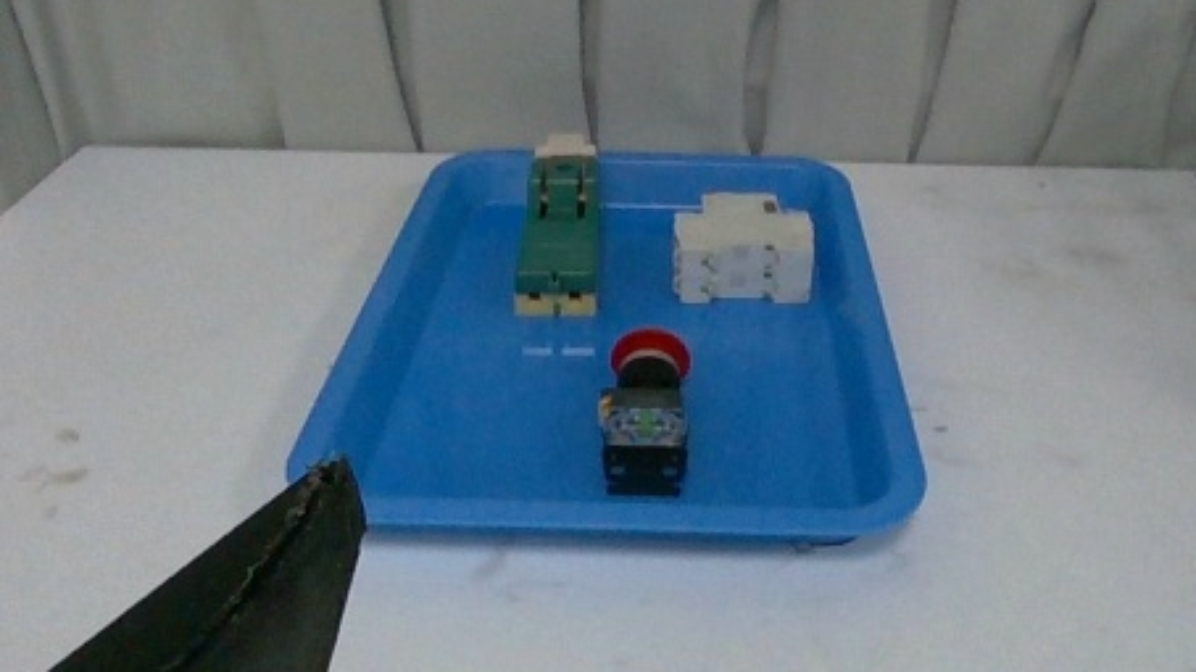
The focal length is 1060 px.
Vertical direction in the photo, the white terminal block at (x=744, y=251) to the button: down.
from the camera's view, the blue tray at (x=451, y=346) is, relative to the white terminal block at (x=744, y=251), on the left.
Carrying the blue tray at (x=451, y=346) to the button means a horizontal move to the right in the frame.
